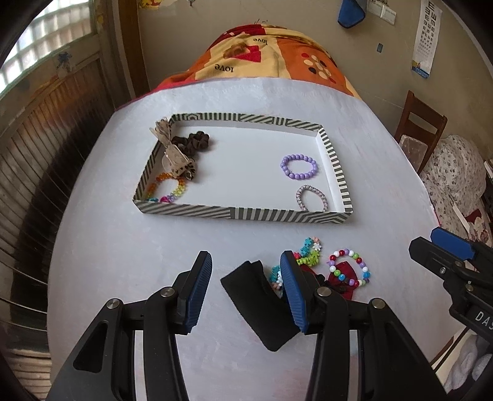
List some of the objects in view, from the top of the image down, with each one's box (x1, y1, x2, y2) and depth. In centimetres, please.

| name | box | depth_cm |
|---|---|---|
| orange patterned blanket | [154, 24, 361, 98] | 47.0 |
| striped cardboard box | [133, 113, 353, 224] | 25.2 |
| dark brown scrunchie | [171, 131, 210, 158] | 32.5 |
| purple bead bracelet | [280, 154, 318, 180] | 33.7 |
| colorful bead bracelet | [146, 172, 185, 203] | 29.1 |
| colorful bead bracelet | [269, 237, 322, 297] | 25.1 |
| colorful bead bracelet | [327, 249, 371, 288] | 24.4 |

